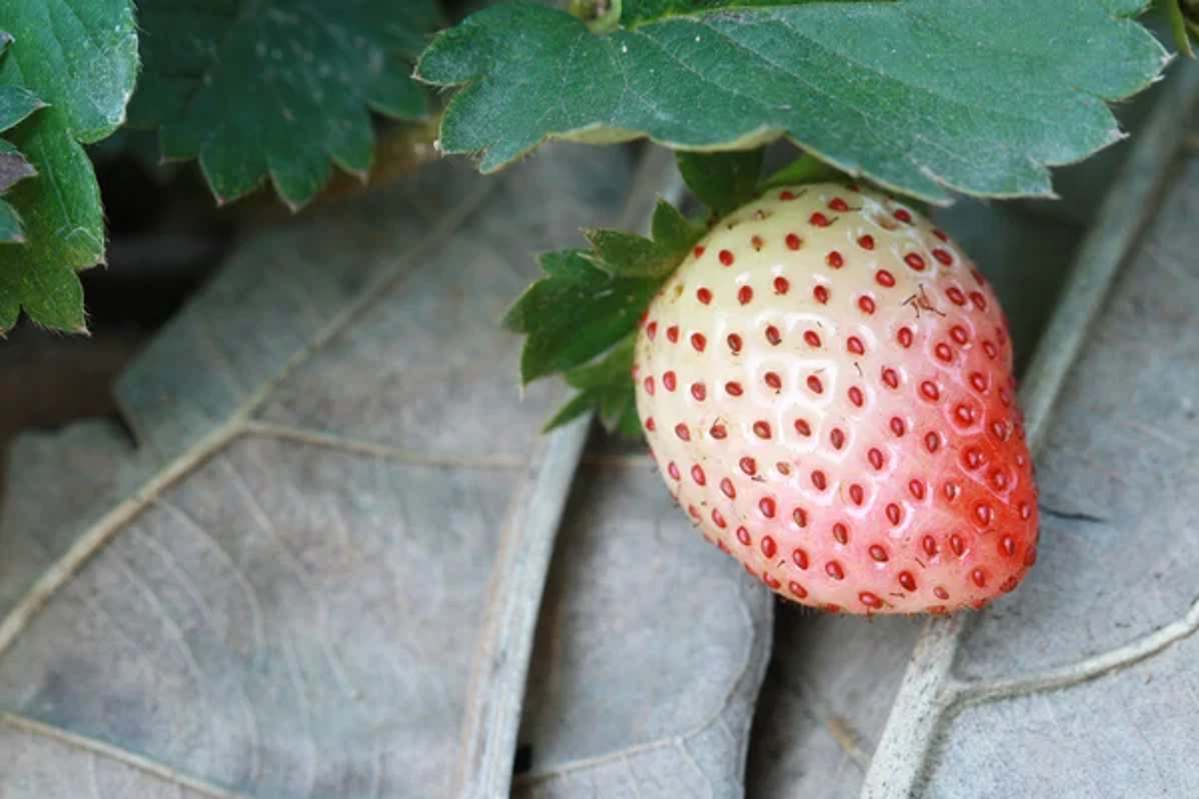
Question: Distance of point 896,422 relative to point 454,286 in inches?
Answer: Close to 2.5 in.

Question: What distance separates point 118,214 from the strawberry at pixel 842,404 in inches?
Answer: Estimated: 3.8 in.

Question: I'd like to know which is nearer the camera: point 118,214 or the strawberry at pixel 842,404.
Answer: Closer: the strawberry at pixel 842,404

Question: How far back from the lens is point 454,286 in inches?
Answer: I'd estimate 7.8 in.

